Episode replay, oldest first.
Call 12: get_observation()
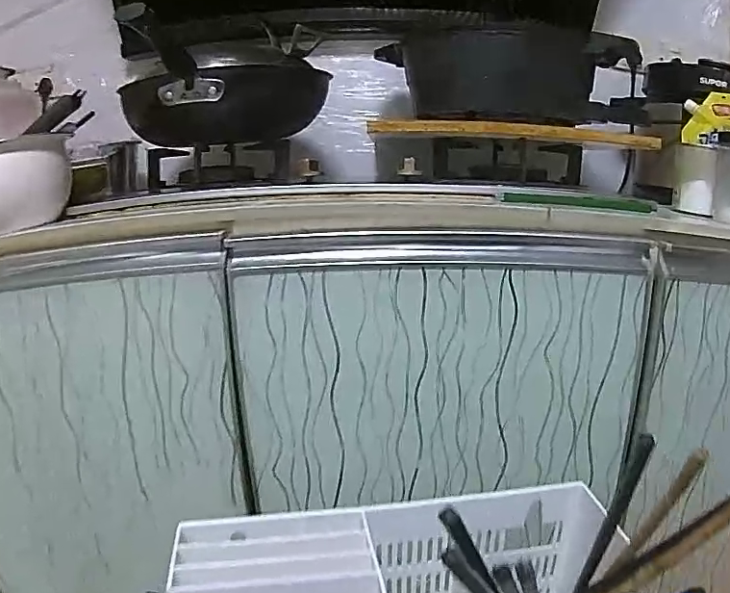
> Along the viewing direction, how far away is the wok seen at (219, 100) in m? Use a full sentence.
In camera coordinates, the wok seen at (219, 100) has a depth of 0.745 meters.
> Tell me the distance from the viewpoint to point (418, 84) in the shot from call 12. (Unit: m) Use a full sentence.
In camera coordinates, point (418, 84) in the shot from call 12 has a depth of 0.858 meters.
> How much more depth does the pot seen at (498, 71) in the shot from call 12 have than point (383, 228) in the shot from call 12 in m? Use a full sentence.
The front-to-back separation from point (383, 228) in the shot from call 12 back to the pot seen at (498, 71) in the shot from call 12 is 0.175 meters.
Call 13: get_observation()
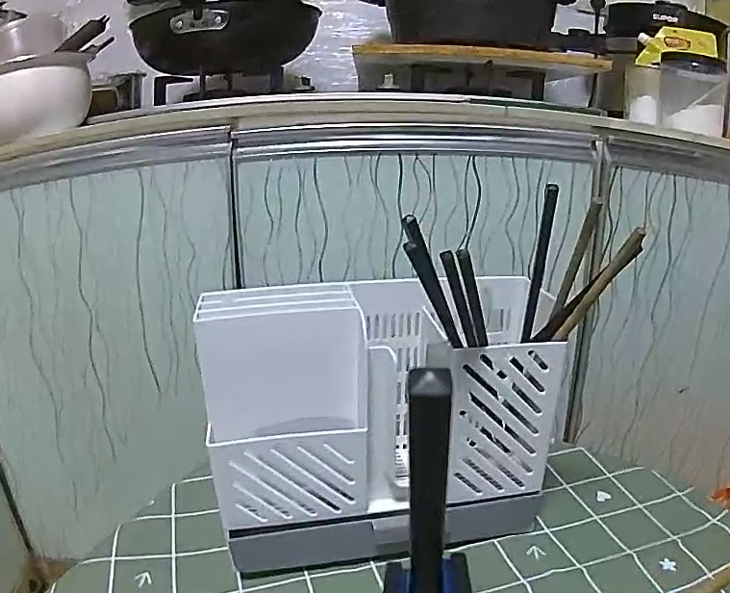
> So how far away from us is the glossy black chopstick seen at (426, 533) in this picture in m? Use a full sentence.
The glossy black chopstick seen at (426, 533) is at a depth of 0.096 meters.
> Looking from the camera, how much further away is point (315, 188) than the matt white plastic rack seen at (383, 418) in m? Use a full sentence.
The additional distance from the camera to point (315, 188), beyond the matt white plastic rack seen at (383, 418), is 0.339 meters.
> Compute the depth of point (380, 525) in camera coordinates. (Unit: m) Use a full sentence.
Looking through the camera, point (380, 525) is about 0.384 meters away.
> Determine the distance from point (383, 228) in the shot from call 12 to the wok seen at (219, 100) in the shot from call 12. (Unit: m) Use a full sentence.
The segment joining point (383, 228) in the shot from call 12 and the wok seen at (219, 100) in the shot from call 12 has a length of 0.326 meters.
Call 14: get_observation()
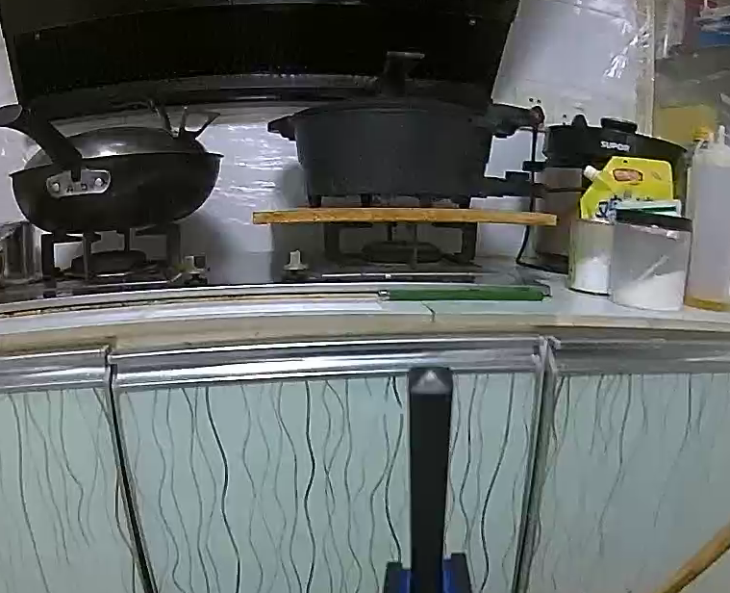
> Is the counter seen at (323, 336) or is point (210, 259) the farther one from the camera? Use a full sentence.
Between point (210, 259) and the counter seen at (323, 336), the one that lies farther from the camera is point (210, 259).
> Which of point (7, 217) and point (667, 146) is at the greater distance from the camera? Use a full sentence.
From the camera's viewpoint, the farther of point (7, 217) and point (667, 146) is point (7, 217).
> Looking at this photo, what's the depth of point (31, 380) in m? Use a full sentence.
The picture puts point (31, 380) at a depth of 0.543 meters.
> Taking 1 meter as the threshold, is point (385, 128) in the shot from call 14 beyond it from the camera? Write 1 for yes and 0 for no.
0
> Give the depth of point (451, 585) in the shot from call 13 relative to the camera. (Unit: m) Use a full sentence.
The z-distance from the camera to point (451, 585) in the shot from call 13 is 0.098 meters.
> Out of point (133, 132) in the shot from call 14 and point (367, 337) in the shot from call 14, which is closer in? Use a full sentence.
Looking at point (133, 132) in the shot from call 14 and point (367, 337) in the shot from call 14, the camera sits closer to point (367, 337) in the shot from call 14.
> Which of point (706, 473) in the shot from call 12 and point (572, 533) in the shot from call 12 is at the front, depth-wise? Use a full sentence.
Measured from the camera, the closer of point (706, 473) in the shot from call 12 and point (572, 533) in the shot from call 12 is point (572, 533) in the shot from call 12.
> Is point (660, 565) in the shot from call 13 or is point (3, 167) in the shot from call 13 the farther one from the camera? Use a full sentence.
Comparing point (660, 565) in the shot from call 13 with point (3, 167) in the shot from call 13, the object at greater depth is point (3, 167) in the shot from call 13.
